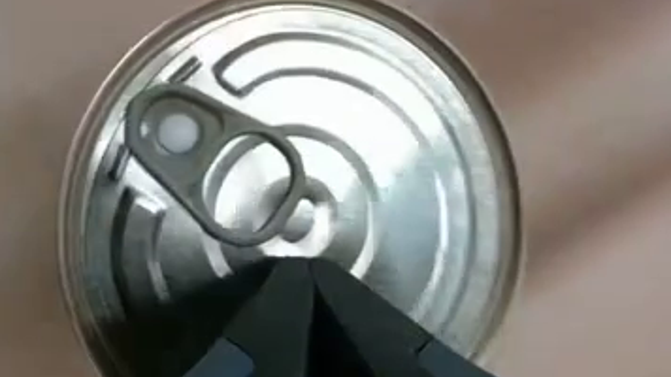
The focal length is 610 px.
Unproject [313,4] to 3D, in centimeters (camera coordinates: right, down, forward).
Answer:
(-0.5, -4.0, 13.4)

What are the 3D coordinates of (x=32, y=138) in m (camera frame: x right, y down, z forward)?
(-0.064, -0.011, 0.122)

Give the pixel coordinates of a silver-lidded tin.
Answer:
(291, 198)

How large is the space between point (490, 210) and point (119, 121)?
3.36 inches

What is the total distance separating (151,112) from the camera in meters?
0.125

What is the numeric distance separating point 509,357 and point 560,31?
83mm

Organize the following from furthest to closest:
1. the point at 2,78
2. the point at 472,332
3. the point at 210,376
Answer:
the point at 472,332 > the point at 2,78 > the point at 210,376

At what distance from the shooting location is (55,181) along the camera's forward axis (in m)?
0.125

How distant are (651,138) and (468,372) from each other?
12.8 cm

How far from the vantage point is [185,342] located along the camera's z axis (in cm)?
12.9

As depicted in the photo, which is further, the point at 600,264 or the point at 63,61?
the point at 600,264

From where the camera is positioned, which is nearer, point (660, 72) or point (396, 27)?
point (396, 27)

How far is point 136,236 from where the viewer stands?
4.95 inches

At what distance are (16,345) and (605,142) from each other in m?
0.151

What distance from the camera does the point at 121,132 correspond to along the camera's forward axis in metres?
0.123

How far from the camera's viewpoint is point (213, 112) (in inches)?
5.02

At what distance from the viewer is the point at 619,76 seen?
0.548 feet

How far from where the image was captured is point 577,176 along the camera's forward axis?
0.164 meters
